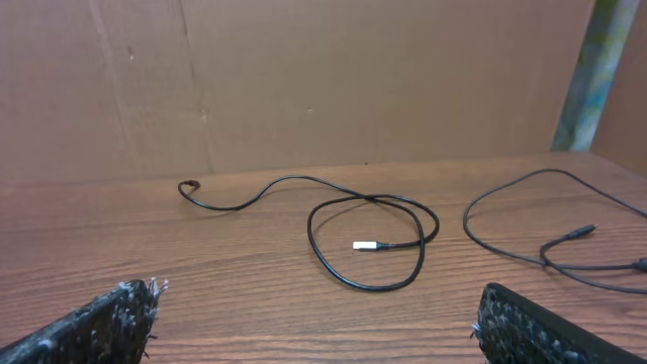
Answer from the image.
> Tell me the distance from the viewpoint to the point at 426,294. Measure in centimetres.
33.5 cm.
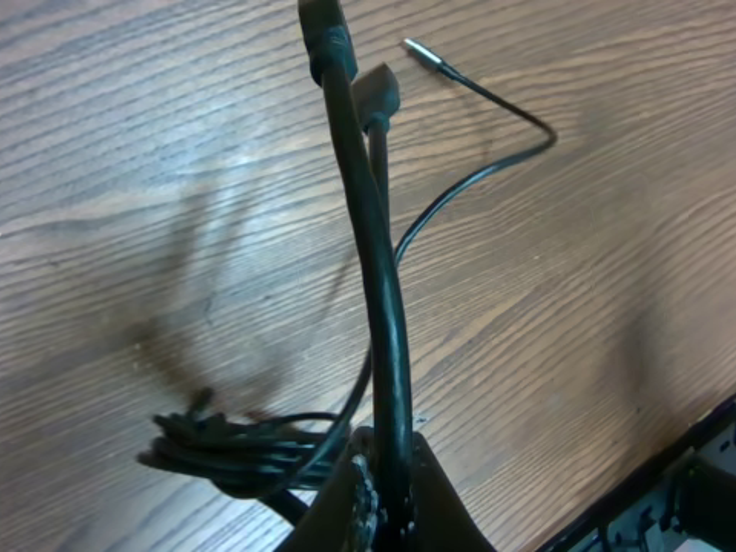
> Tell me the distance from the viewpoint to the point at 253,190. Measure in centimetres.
30.8 cm.
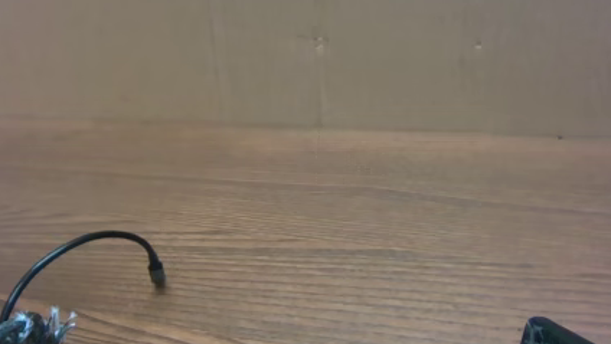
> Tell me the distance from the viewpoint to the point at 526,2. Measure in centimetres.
52.0 cm.
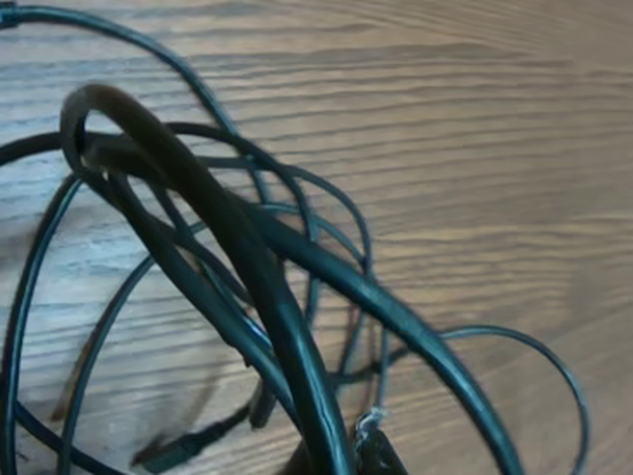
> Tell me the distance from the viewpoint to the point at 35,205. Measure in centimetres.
22.0 cm.
